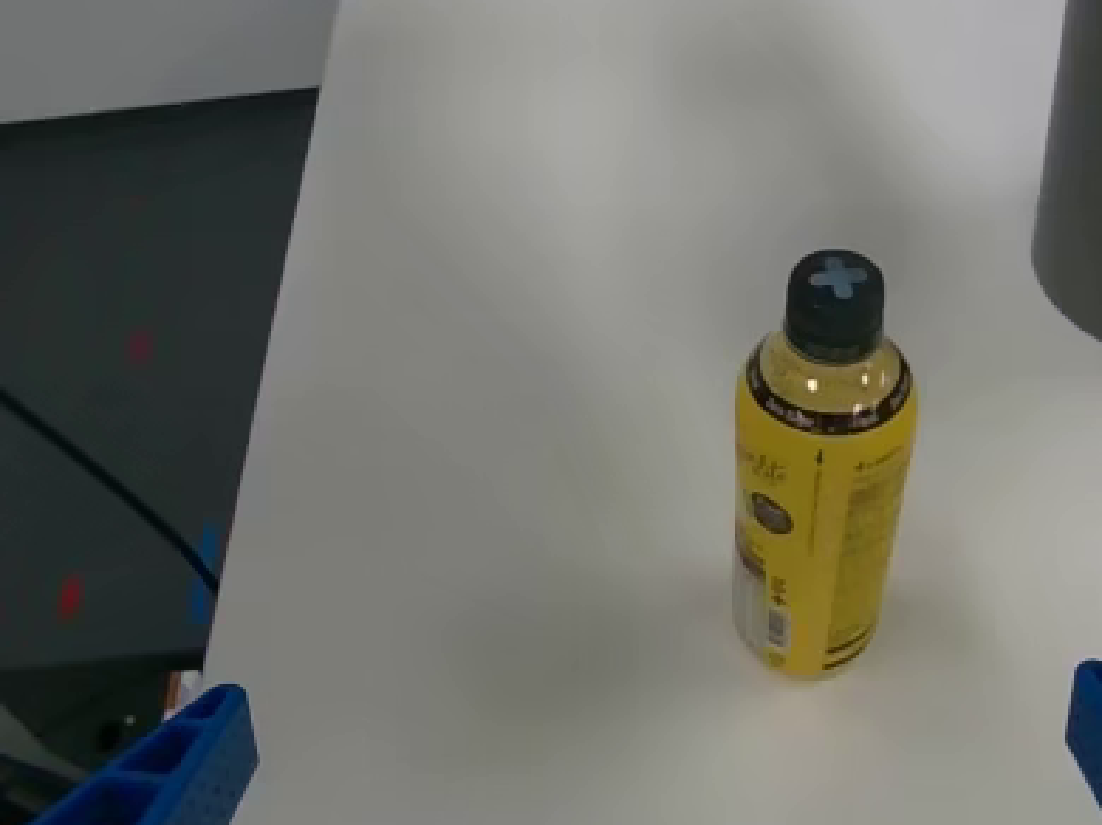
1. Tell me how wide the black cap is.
0.029 metres
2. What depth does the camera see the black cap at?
0.337 metres
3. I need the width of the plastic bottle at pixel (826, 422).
0.058 metres
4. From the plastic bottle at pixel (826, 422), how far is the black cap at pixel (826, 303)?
0.042 metres
